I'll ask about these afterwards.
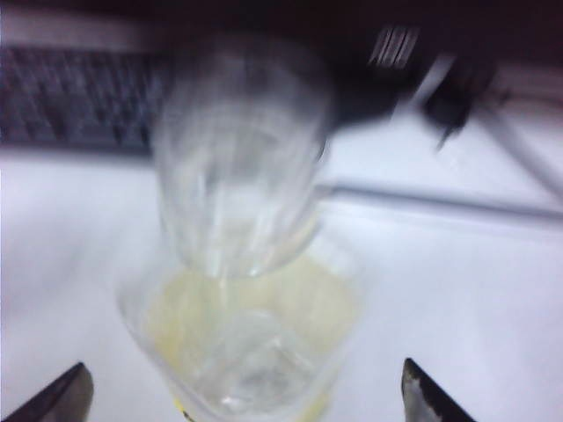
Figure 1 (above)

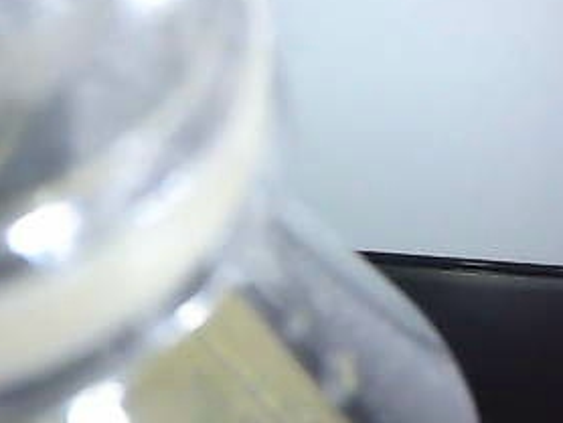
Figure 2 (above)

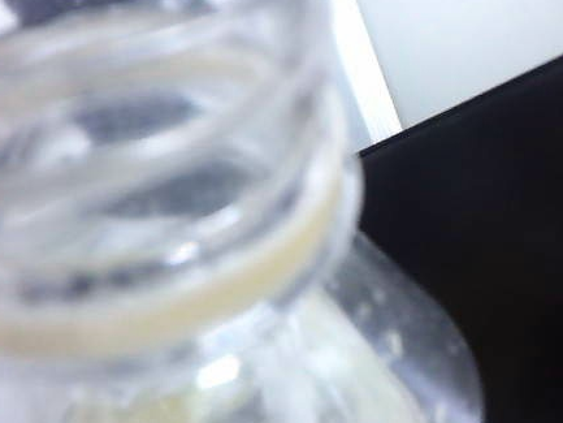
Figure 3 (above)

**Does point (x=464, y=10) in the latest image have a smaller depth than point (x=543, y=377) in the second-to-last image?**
no

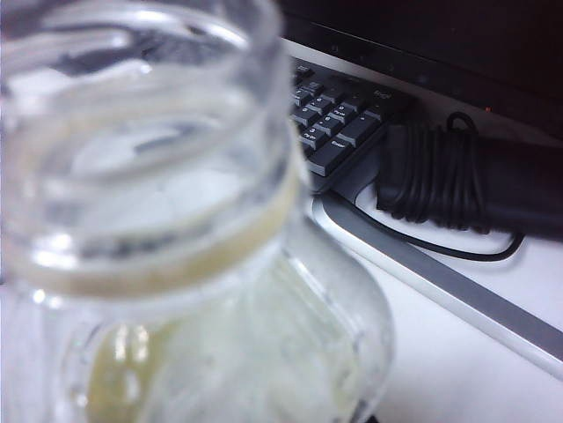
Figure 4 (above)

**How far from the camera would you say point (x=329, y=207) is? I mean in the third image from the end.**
337 millimeters

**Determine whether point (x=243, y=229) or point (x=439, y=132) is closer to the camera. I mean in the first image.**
point (x=243, y=229)

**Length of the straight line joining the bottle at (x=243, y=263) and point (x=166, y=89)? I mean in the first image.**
162 millimeters

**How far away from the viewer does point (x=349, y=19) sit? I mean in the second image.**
350 millimeters

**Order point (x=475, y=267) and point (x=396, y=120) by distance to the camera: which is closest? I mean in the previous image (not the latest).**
point (x=475, y=267)

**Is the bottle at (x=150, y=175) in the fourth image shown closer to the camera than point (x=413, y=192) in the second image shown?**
yes

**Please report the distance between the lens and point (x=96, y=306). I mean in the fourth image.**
203 millimeters

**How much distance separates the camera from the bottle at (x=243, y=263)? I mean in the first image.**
255 millimeters

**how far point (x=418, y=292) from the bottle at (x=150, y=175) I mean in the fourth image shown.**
178 millimeters

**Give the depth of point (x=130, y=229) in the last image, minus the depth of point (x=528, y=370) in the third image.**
33 millimeters

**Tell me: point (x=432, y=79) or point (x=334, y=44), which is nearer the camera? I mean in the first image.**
point (x=334, y=44)

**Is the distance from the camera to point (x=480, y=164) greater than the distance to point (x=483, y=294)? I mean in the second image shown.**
yes

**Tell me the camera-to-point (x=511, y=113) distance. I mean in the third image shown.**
211 millimeters

